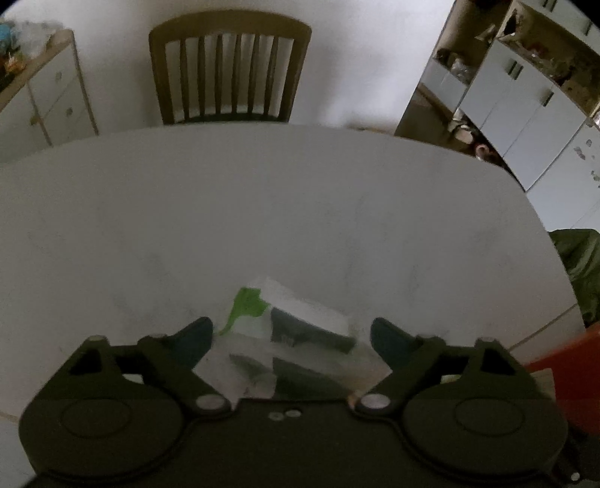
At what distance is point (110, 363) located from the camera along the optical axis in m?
0.069

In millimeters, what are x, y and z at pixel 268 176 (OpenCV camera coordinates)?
(-25, -73, 258)

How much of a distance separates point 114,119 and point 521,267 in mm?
1211

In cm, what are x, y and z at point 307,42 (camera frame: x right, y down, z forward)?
(3.8, -59.1, 61.7)

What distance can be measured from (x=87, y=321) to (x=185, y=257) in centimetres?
9.6

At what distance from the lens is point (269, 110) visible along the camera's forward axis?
2.735ft

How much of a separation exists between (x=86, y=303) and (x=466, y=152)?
96.11 inches

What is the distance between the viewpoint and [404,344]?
10.3cm

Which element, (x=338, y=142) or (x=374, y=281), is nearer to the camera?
(x=374, y=281)

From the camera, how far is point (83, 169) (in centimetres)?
22.6

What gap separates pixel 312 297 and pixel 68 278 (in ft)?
0.673

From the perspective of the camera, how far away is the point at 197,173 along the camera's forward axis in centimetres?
24.6

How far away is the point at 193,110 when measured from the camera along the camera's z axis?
0.769 m

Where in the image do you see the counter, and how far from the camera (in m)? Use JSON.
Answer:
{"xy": [263, 210], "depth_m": 0.237}

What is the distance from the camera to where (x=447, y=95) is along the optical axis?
6.445 feet

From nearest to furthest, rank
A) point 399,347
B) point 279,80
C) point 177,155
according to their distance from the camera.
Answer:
1. point 399,347
2. point 177,155
3. point 279,80

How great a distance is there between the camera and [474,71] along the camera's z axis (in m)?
1.596

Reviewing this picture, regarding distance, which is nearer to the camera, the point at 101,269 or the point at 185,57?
the point at 101,269
